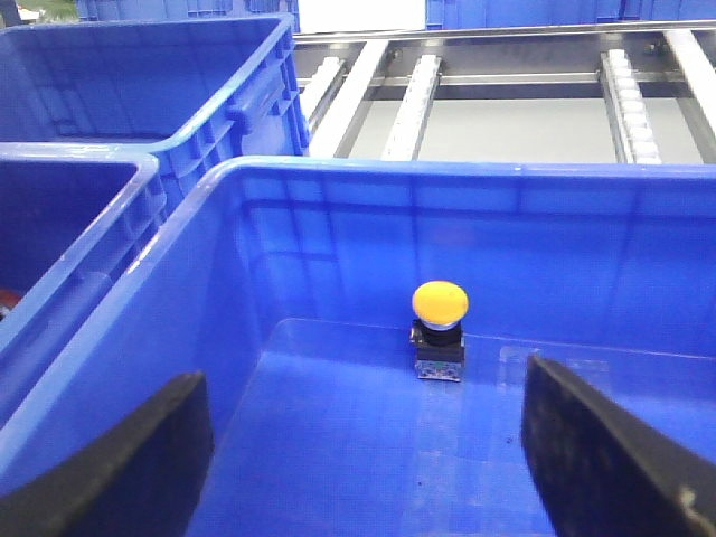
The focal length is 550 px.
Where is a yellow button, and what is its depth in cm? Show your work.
Pixel: (441, 302)
Edge pixels: (413, 303), (468, 303)
Size in pixels = 468 - 413 = 55 px
Actual size ~ 3.6 cm
Distance = focal length * actual size / size in pixels = 550 * 3.6 / 55 = 36.0 cm
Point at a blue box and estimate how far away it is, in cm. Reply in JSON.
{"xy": [274, 285], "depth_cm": 43.9}
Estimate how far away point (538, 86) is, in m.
0.885
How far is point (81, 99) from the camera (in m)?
0.739
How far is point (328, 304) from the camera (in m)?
0.444
